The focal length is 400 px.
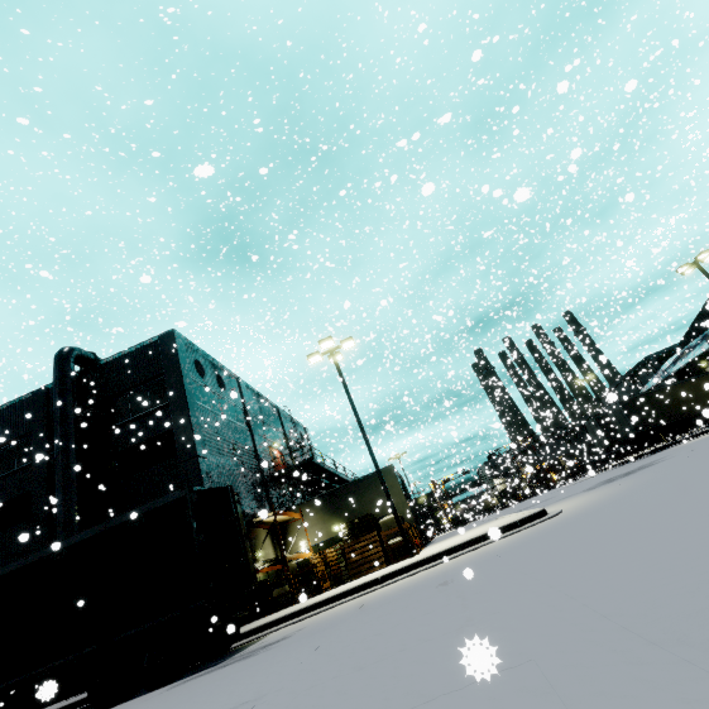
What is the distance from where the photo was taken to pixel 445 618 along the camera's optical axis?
4.13m

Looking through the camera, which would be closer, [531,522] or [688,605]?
[688,605]

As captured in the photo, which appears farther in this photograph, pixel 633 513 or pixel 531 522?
pixel 531 522

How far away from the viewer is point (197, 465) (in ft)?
62.0

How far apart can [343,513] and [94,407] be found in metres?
15.3

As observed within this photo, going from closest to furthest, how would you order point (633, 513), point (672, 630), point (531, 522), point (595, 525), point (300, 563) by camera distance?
point (672, 630) → point (633, 513) → point (595, 525) → point (531, 522) → point (300, 563)

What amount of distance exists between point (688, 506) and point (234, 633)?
11.1 metres

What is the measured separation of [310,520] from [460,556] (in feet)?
51.8

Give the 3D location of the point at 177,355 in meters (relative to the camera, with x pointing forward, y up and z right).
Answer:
(21.58, -0.11, -9.58)

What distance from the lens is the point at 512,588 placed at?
4.24m

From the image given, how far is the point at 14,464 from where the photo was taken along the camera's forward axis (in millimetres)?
21296

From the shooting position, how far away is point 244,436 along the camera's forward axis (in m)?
26.5

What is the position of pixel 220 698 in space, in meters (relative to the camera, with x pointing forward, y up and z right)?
(4.75, -4.07, -1.60)

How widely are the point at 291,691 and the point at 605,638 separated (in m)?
2.92

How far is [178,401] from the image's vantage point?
20.5m

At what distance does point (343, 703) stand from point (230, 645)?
1054cm

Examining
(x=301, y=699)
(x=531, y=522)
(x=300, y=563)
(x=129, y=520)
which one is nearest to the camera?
(x=301, y=699)

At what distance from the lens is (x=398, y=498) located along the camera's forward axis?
79.4 ft

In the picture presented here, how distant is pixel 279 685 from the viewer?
4.12 metres

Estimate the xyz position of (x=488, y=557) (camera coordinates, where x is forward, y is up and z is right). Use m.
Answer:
(8.06, -4.04, 2.63)

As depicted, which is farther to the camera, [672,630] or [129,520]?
[129,520]

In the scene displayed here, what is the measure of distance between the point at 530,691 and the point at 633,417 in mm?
11739

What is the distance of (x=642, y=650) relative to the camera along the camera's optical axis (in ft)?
6.14
